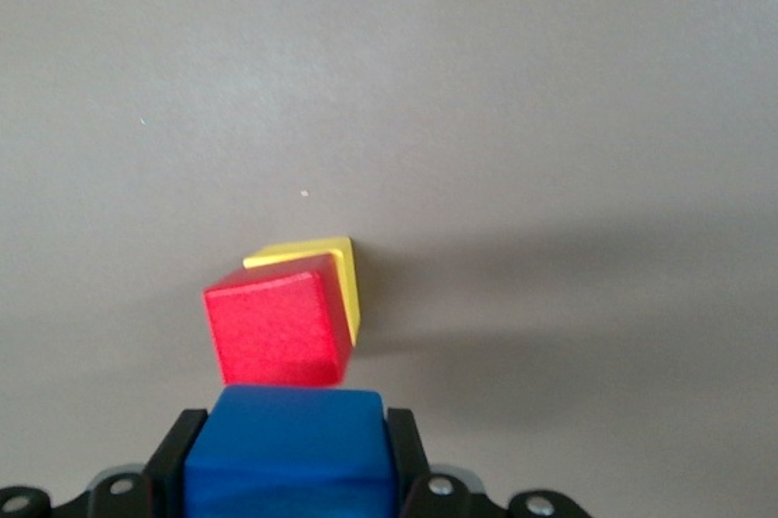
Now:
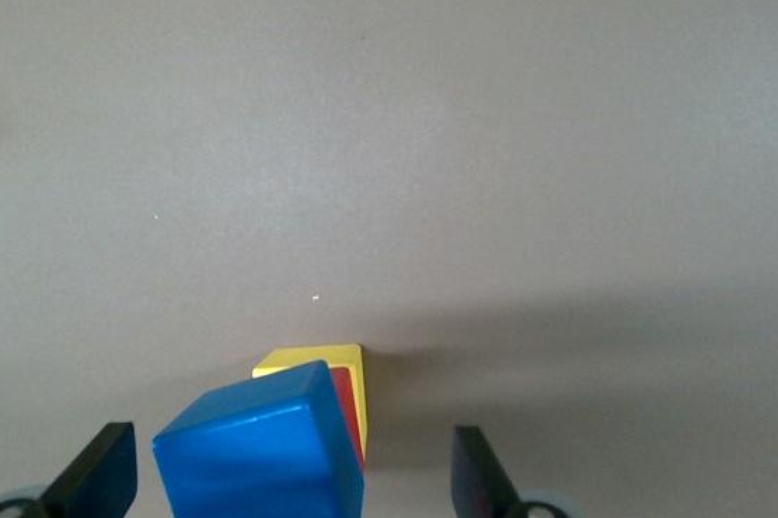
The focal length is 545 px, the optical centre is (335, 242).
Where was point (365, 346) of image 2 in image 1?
[355, 239]
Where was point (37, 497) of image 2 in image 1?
on the gripper
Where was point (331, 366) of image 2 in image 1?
[319, 253]
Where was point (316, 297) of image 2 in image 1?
[305, 193]
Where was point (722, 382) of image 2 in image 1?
[704, 258]
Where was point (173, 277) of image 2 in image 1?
[164, 181]
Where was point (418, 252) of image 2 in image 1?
[404, 143]
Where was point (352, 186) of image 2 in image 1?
[335, 79]
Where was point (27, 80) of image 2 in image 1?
out of view
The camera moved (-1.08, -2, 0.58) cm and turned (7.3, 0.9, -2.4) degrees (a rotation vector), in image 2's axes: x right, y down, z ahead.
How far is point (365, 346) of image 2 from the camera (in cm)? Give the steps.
Same point in image 1: (355, 239)
Lens distortion: small
With the camera's turn undone = (355, 239) rotated by (-7.3, -0.9, 2.4) degrees = (345, 309)
Parallax in y = 309 - 346 = -37 px
Pixels from centre = 309 - 242 = 67 px
Depth = (focal length · move down - pixels from centre · move ahead) / parallax = (545 · (-2) - 67 · 0.58) / (-37) = (-1090 - 38.86) / (-37) = -1128.86 / (-37) = 30.5 cm
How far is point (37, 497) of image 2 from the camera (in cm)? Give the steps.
Same point in image 1: it moves with the camera, so can't triangulate
Depth ≈ 11.2 cm
